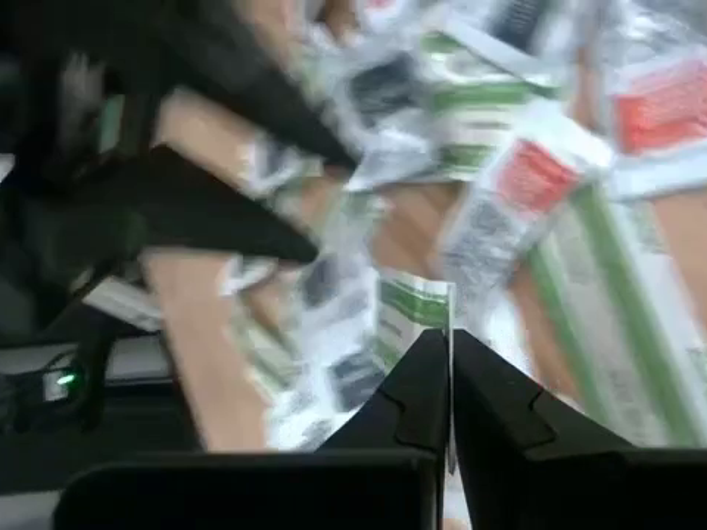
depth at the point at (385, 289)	178 mm
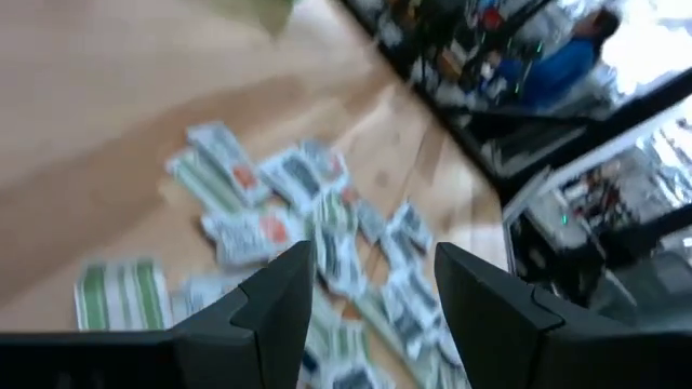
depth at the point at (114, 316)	138 mm
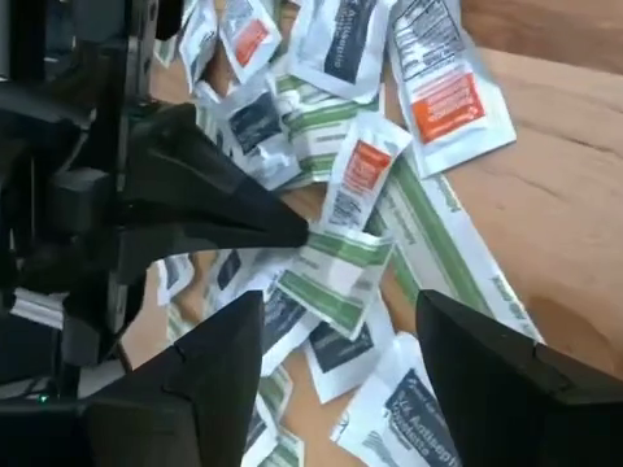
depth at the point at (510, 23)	119 mm
